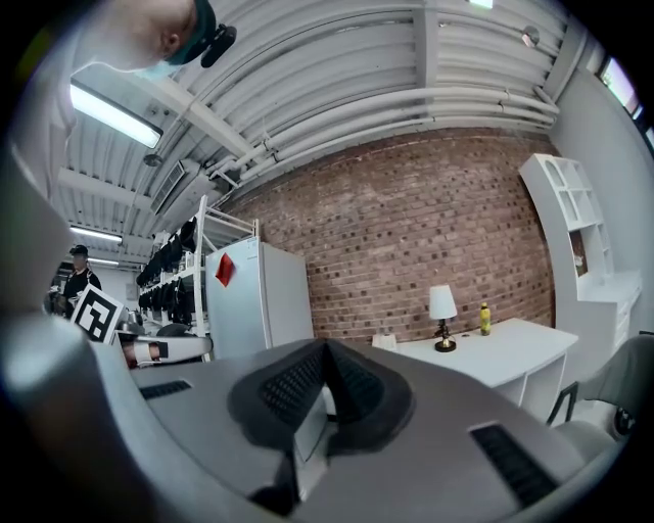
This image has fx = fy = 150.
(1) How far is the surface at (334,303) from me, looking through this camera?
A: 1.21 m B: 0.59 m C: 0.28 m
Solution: A: 1.21 m
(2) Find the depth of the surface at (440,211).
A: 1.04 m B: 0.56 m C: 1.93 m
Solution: A: 1.04 m
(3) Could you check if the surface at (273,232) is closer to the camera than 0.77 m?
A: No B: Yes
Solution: A: No
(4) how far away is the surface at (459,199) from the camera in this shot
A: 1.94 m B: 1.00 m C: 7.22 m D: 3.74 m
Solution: B: 1.00 m
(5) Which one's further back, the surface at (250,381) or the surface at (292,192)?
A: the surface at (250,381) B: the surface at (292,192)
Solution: B: the surface at (292,192)
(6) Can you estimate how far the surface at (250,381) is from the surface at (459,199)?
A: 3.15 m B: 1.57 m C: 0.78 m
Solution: B: 1.57 m
